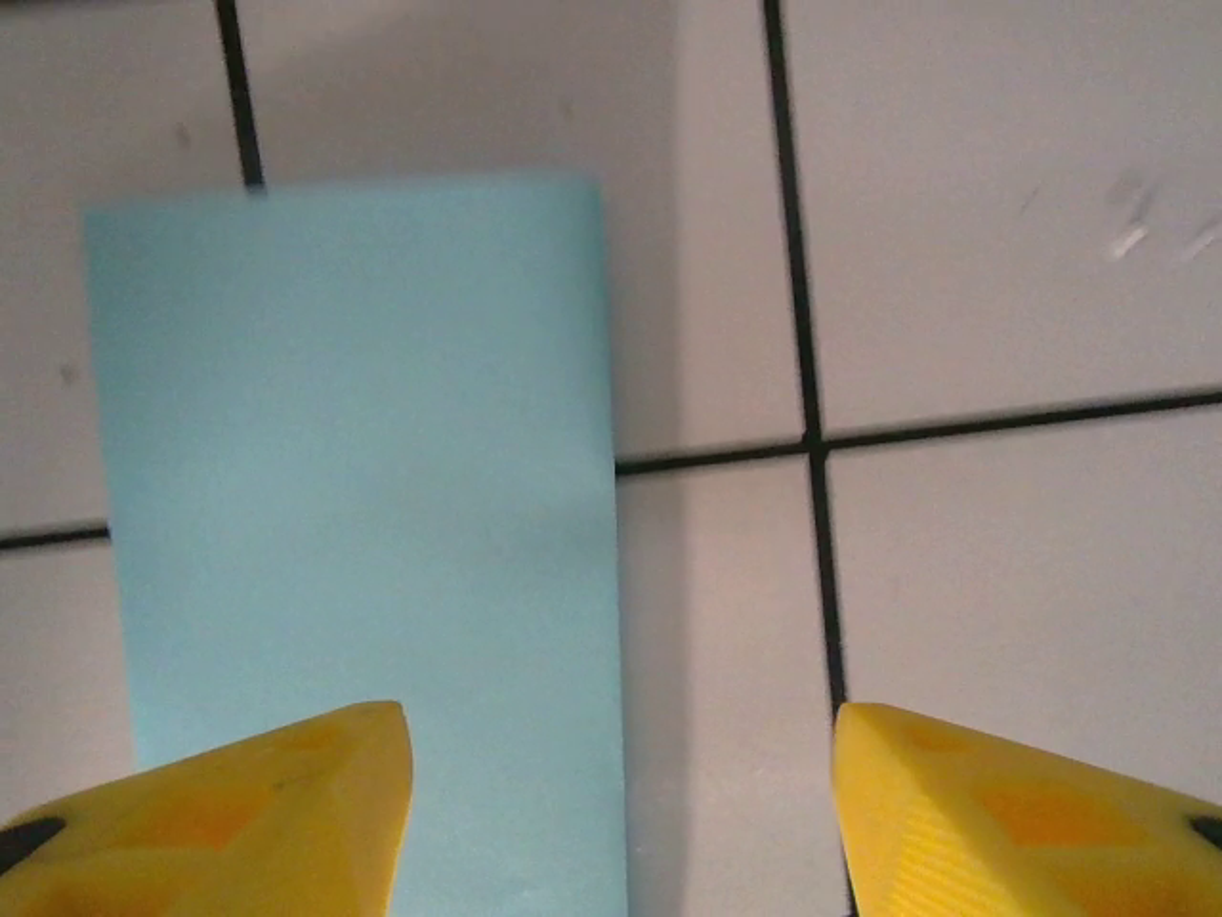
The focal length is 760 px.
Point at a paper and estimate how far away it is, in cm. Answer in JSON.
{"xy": [354, 381], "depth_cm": 14.5}
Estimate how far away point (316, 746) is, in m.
0.078
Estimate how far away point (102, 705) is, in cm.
15.3
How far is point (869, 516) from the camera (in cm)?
14.8
